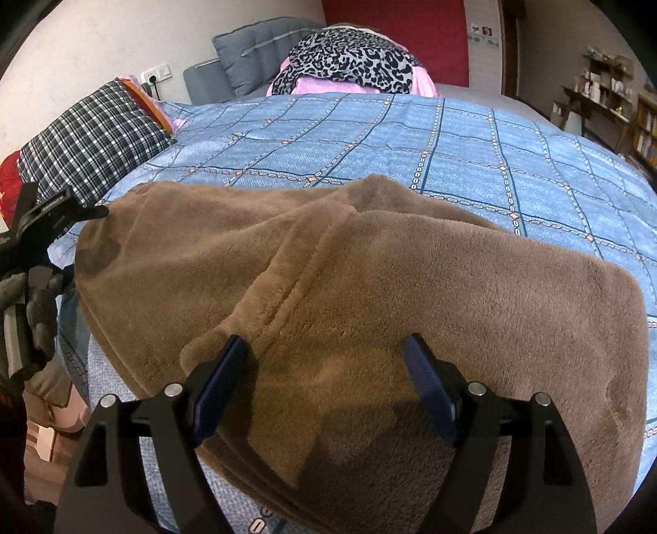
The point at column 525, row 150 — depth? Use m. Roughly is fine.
It's roughly 0.34 m from the lens.
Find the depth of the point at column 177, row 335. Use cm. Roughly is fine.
Close to 14 cm.
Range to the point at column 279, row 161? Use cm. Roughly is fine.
The point at column 279, row 161 sits about 37 cm away.
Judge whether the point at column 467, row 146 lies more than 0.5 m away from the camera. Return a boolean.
false
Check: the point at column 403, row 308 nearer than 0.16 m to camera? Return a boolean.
true
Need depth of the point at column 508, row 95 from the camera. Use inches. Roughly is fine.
It's roughly 98 in from the lens.
